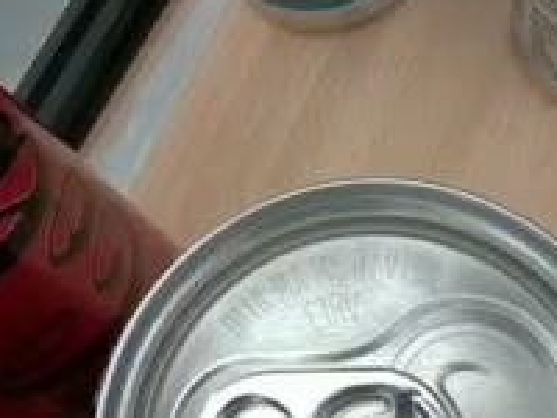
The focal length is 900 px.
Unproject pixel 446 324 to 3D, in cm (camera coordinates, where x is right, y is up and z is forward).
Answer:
(1.7, -1.2, 9.2)

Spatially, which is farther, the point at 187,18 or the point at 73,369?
the point at 187,18

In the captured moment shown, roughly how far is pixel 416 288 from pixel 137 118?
213 mm

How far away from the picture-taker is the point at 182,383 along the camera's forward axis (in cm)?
9.2

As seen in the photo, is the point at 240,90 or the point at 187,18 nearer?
the point at 240,90

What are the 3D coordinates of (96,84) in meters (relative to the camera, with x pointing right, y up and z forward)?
(-0.060, 0.040, 0.299)

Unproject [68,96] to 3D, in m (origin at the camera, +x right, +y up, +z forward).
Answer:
(-0.067, 0.035, 0.292)

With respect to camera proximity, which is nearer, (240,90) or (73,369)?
(73,369)

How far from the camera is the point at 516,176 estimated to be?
0.713 feet

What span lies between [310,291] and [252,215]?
1.0 cm

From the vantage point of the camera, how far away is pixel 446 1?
0.237 meters

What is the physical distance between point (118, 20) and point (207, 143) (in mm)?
80

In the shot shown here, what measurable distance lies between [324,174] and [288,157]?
0.036 ft

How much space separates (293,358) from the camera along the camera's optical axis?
9.2 centimetres

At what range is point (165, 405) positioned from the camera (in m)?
0.091

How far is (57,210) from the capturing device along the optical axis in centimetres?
13.1

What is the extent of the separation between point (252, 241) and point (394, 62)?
0.484ft

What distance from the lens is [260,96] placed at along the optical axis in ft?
0.793

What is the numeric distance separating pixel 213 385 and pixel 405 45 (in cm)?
16.1

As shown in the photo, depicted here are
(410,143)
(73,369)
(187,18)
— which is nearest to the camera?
(73,369)

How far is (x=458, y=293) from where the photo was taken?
9.3 centimetres

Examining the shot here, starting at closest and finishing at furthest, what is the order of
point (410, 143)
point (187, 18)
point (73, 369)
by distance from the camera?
point (73, 369) < point (410, 143) < point (187, 18)

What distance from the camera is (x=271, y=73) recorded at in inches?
9.57
